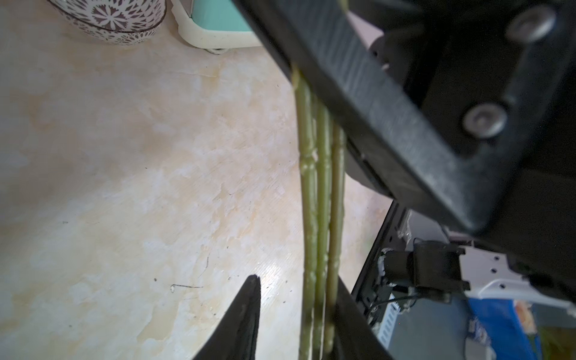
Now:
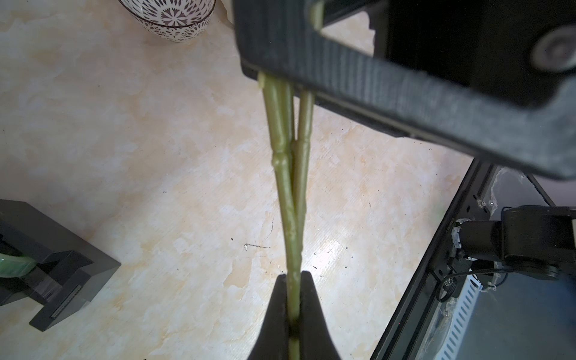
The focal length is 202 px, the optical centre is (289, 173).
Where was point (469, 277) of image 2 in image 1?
[389, 304]
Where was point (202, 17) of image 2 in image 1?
[147, 25]
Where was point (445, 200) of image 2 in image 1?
[373, 231]
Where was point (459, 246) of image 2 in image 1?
[383, 273]
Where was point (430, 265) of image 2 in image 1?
[360, 293]
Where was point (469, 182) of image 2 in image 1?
[392, 215]
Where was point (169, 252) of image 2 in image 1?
[60, 303]
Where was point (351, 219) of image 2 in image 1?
[292, 251]
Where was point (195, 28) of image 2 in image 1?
[136, 36]
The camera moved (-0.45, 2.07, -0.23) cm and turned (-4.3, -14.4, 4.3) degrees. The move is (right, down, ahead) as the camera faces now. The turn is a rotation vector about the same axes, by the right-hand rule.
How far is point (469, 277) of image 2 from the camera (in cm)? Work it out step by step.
Same point in image 1: (389, 304)
Lens distortion: small, but non-square pixels can throw off triangulation
Depth ≈ 37.6 cm
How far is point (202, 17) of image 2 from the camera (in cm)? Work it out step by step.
Same point in image 1: (147, 25)
Lens distortion: small, but non-square pixels can throw off triangulation
Depth ≈ 26.1 cm
